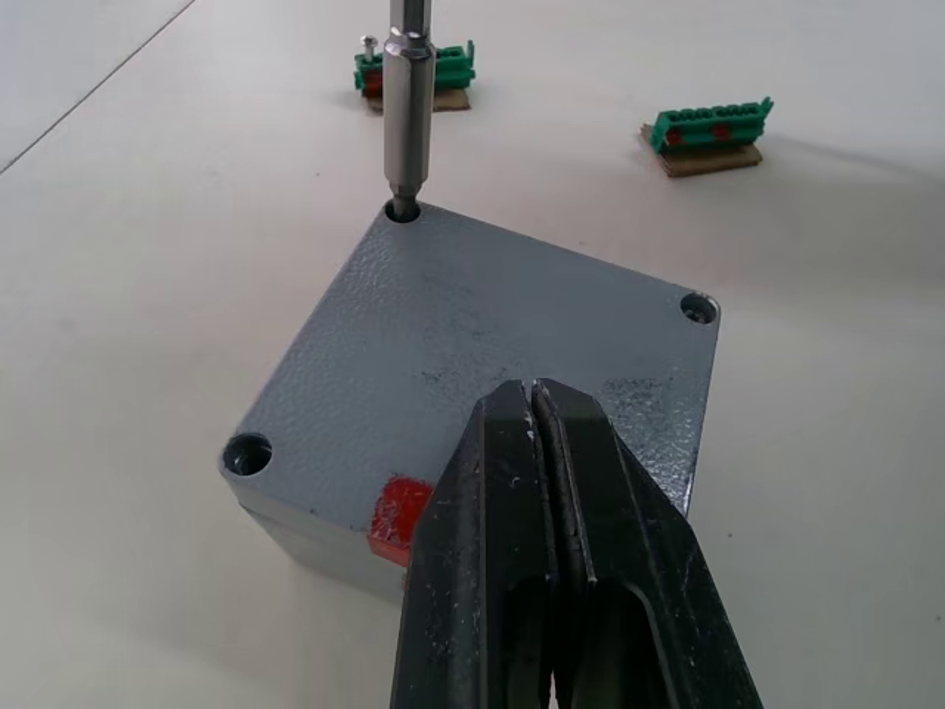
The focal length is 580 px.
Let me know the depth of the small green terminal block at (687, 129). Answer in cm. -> 23.4
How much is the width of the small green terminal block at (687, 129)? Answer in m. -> 0.015
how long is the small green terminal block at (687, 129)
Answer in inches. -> 1.9
